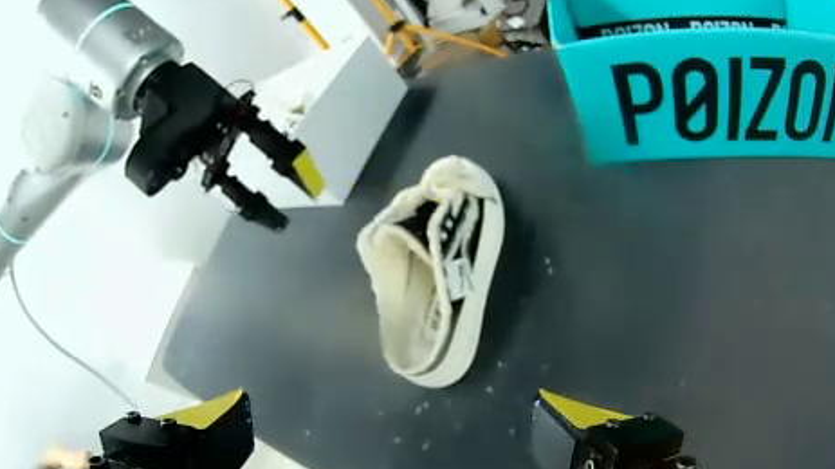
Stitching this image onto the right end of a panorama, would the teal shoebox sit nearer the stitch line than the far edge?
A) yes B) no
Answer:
B)
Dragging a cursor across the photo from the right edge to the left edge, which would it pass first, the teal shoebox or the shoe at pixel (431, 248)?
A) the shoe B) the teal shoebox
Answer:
B)
